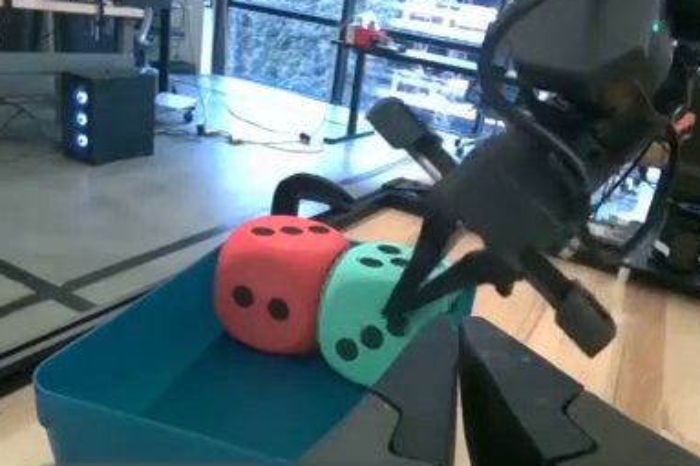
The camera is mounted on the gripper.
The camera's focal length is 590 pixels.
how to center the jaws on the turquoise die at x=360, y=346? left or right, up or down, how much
Left: 42 millimeters and down: 150 millimeters.

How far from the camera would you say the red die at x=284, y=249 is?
400 millimeters.

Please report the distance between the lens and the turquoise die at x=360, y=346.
399 millimeters.

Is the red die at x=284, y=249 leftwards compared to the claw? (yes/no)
Yes.

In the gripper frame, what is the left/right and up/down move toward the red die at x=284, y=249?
Left: 94 millimeters and down: 90 millimeters.

